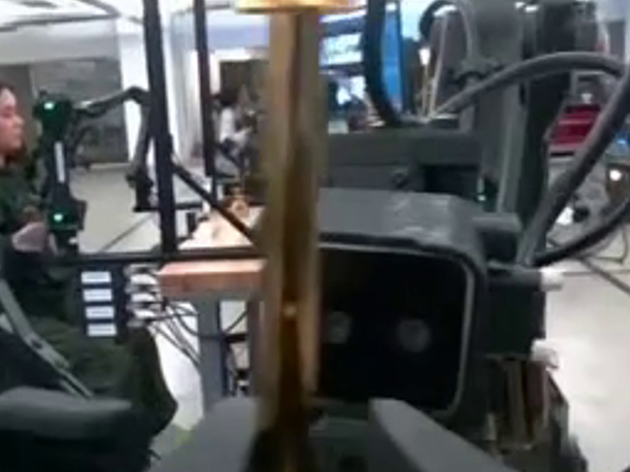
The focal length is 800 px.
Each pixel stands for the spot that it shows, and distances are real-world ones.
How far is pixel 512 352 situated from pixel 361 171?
0.302 ft

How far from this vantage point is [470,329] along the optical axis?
0.622 ft

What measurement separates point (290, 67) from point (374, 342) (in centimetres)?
11.2

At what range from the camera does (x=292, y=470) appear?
0.322ft

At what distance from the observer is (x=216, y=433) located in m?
0.089

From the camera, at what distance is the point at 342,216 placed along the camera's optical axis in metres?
0.201

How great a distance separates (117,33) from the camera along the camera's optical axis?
493.2 cm

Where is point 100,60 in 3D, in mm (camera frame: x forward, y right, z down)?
(4923, -1331, -1074)

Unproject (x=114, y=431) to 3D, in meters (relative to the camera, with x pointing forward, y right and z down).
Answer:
(0.197, -0.051, 0.049)

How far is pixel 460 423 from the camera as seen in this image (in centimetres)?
19.0

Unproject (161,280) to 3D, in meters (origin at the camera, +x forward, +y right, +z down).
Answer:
(1.794, -0.350, 0.101)

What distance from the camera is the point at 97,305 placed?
74.48 inches

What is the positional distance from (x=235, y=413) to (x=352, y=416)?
0.283ft

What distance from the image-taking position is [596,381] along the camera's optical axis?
3.278 m

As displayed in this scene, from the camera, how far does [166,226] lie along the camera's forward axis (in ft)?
6.336

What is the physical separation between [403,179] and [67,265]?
68.65 inches
